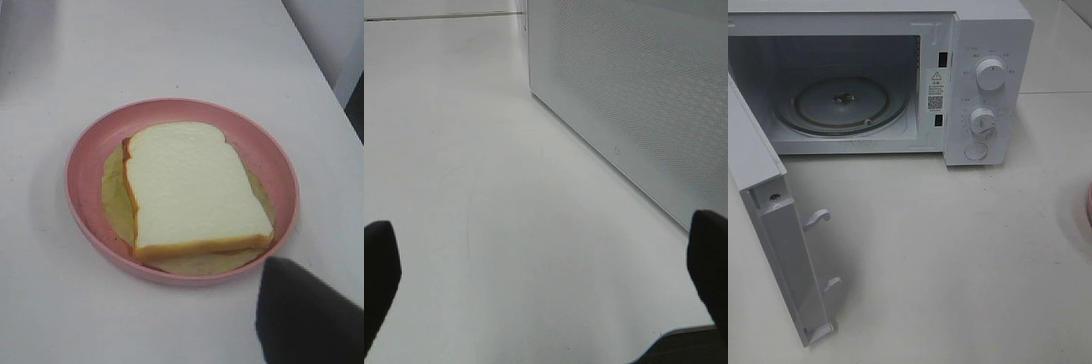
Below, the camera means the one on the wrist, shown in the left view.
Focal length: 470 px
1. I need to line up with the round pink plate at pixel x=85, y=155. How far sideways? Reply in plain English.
Estimate: 1.0 inches to the left.
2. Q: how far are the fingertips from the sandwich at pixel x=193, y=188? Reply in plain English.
About 10.9 inches from the sandwich at pixel x=193, y=188.
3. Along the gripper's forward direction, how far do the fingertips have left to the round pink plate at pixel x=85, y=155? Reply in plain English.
The round pink plate at pixel x=85, y=155 is 13.0 inches ahead.
